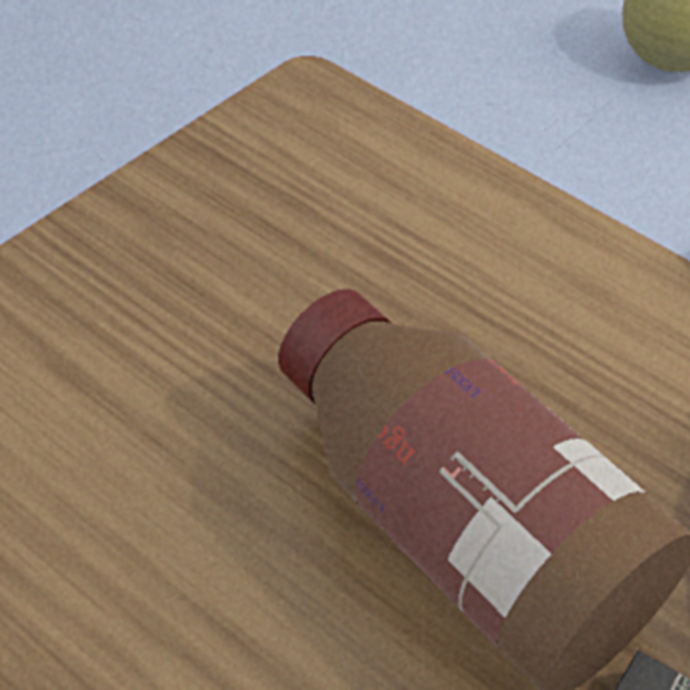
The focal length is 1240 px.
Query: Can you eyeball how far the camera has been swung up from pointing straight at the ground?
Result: 41 deg
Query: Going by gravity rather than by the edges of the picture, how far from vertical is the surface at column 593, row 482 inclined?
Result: 73 deg
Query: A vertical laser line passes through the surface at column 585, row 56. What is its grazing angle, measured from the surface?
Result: 90 deg
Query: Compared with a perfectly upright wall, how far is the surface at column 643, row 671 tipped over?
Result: 90 deg
